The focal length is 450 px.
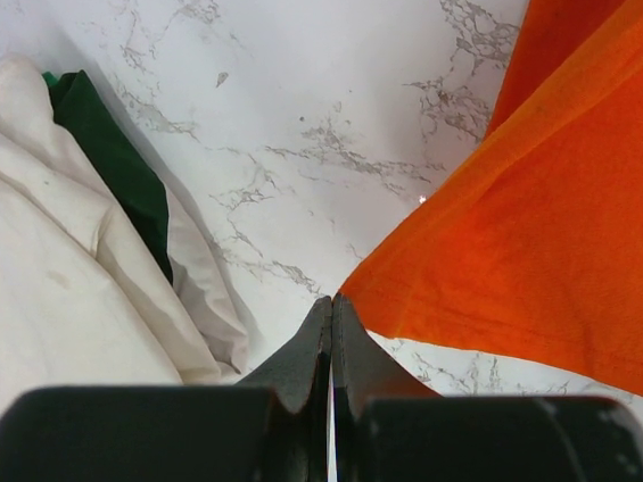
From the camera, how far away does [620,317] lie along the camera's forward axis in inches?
10.13

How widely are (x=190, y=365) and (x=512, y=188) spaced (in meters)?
0.235

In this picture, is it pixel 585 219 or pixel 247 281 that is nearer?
pixel 585 219

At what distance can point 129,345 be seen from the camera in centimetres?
29.9

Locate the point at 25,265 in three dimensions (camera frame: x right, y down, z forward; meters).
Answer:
(-0.198, 0.017, 0.304)

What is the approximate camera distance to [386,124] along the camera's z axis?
275mm

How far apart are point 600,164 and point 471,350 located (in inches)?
5.55

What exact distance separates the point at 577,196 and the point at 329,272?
16.3 cm

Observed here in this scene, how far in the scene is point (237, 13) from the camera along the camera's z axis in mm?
286

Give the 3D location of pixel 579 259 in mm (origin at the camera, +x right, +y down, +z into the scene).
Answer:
(153, 11, 258)

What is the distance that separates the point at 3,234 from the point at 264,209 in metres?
0.169

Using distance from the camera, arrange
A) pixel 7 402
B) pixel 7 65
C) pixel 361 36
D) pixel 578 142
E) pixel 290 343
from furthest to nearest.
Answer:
1. pixel 7 402
2. pixel 7 65
3. pixel 361 36
4. pixel 578 142
5. pixel 290 343

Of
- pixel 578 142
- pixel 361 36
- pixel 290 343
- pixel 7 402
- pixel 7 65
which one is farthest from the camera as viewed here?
pixel 7 402

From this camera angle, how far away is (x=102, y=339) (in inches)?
12.14

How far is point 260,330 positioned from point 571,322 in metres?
0.221

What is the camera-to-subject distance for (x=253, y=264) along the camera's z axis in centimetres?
33.6

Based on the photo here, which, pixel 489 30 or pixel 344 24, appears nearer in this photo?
pixel 489 30

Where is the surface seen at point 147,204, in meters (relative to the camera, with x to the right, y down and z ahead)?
(-0.120, -0.025, 0.312)

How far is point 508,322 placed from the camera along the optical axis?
0.918ft

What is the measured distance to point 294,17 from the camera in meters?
0.275

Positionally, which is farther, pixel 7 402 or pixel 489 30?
pixel 7 402

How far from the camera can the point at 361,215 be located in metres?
0.297

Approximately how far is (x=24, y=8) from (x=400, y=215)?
1.032ft
